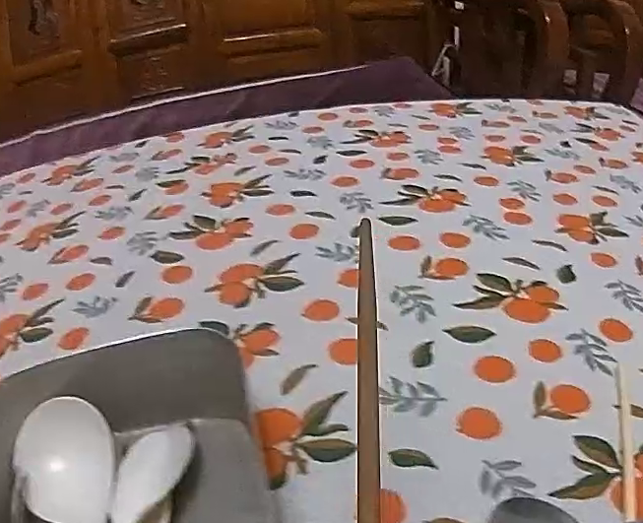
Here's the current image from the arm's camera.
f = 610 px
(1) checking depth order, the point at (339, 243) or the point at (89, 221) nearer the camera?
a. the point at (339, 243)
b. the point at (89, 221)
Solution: a.
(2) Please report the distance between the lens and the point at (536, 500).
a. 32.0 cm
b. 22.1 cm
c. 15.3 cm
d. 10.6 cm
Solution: b.
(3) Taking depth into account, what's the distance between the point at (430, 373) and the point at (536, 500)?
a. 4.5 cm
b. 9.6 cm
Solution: b.
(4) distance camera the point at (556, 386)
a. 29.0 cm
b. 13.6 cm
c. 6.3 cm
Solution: a.
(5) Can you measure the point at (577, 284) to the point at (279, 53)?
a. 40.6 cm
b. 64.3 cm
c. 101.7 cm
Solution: c.
